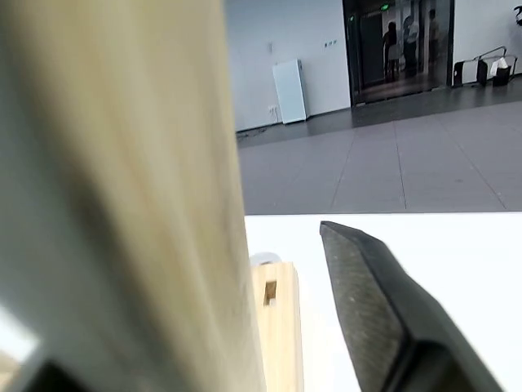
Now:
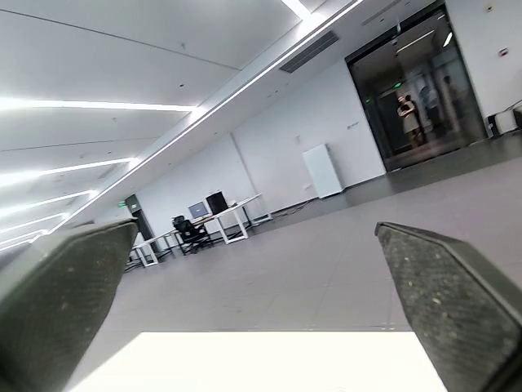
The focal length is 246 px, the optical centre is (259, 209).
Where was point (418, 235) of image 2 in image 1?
on the gripper
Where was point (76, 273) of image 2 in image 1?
on the gripper
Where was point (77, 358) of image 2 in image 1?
on the gripper
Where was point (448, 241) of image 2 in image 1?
on the gripper
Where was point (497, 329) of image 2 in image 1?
on the gripper
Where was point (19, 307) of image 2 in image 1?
on the gripper
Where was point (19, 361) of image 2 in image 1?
on the gripper
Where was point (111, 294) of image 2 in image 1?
on the gripper
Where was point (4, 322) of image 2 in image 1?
out of view
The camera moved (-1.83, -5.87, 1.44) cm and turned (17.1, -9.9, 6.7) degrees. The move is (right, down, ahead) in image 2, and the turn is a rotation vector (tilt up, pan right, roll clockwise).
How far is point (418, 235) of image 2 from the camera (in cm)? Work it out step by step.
In image 1: it moves with the camera, so can't triangulate
Estimated depth ≈ 7.2 cm
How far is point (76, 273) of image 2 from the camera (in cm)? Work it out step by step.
In image 1: it moves with the camera, so can't triangulate
Estimated depth ≈ 6.1 cm
